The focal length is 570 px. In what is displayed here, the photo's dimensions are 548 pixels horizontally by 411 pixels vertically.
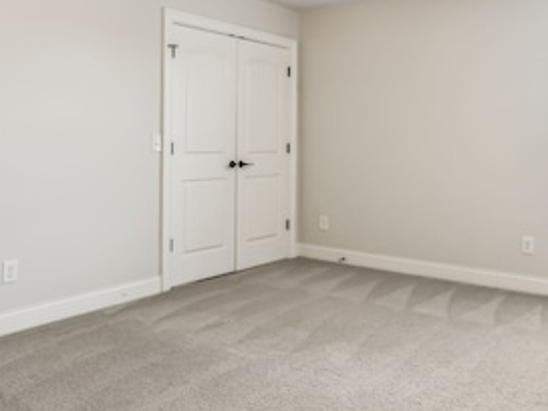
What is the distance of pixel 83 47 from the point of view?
3927mm

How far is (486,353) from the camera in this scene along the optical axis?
3.21 meters

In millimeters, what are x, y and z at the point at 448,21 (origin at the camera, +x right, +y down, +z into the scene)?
(1469, -1550, 4551)

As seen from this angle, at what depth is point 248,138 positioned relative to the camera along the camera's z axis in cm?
522

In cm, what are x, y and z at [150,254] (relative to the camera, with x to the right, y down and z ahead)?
(-93, 36, 451)

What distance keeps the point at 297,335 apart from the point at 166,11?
8.58 feet

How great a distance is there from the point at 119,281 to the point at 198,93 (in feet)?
5.24

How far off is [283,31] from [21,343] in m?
3.48

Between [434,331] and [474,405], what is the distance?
991 mm

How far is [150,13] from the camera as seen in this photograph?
14.1 ft

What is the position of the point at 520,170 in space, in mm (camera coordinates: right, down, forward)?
(1940, -279, 4299)

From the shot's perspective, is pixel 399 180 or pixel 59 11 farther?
pixel 399 180

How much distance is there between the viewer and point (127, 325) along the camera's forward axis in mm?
3827

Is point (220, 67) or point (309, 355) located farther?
point (220, 67)

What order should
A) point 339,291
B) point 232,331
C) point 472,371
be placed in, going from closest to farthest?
point 472,371 → point 232,331 → point 339,291

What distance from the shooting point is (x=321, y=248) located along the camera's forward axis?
18.6 ft

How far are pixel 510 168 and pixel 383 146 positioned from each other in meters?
1.17

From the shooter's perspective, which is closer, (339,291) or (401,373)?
(401,373)

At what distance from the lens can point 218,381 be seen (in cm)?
296

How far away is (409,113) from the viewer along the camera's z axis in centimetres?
489

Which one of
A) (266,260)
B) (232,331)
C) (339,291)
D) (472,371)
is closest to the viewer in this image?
(472,371)

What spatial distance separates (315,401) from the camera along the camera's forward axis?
2.71m

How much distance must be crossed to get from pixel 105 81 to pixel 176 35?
2.42ft
